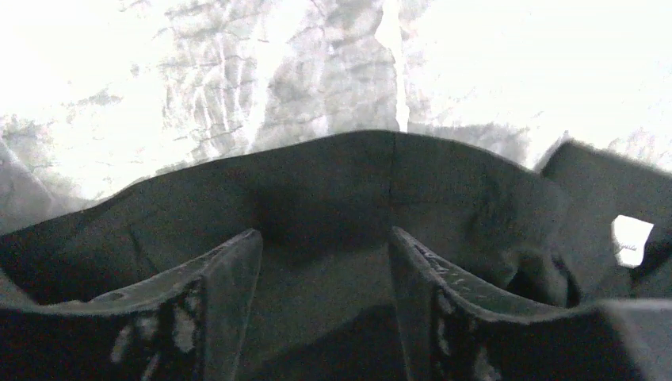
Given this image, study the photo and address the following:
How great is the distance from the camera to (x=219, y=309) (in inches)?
4.06

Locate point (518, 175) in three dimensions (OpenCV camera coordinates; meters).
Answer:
(0.088, -0.008, 0.164)

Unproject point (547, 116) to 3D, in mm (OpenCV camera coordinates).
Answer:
(108, -39, 172)

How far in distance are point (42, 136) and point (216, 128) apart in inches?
2.35

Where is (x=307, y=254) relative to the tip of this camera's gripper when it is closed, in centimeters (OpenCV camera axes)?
(-0.7, 1.0, 0.6)

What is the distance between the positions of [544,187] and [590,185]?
0.037 m

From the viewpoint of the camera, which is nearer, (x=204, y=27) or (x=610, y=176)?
(x=204, y=27)

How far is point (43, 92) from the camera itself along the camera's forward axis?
0.117 meters

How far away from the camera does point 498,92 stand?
16.1 cm

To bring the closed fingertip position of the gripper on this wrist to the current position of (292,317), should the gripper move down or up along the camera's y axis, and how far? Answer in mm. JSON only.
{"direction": "down", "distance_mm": 42}

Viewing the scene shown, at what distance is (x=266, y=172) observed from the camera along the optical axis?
139 millimetres

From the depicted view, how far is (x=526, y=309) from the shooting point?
6.2cm

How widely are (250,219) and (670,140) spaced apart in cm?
24.2

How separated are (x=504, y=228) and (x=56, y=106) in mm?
195

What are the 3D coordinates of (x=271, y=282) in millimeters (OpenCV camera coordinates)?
(-29, 41, 157)

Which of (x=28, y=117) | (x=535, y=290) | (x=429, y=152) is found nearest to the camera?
(x=28, y=117)

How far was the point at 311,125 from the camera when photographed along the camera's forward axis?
0.471ft

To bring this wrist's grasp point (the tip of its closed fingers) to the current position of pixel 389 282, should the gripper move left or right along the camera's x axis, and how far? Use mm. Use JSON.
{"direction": "right", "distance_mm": 33}

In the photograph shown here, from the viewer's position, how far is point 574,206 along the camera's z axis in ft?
0.583

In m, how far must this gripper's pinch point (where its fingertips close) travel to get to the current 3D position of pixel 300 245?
0.012

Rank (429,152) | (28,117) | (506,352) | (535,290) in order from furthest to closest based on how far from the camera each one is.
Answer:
(535,290) → (429,152) → (28,117) → (506,352)

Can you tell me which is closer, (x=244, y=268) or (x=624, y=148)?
(x=244, y=268)

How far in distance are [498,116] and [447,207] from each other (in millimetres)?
50

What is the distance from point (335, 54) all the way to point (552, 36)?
106 mm

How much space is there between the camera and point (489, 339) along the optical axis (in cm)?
5.3

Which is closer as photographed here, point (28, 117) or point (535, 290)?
point (28, 117)

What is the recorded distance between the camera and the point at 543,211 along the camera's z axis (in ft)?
0.544
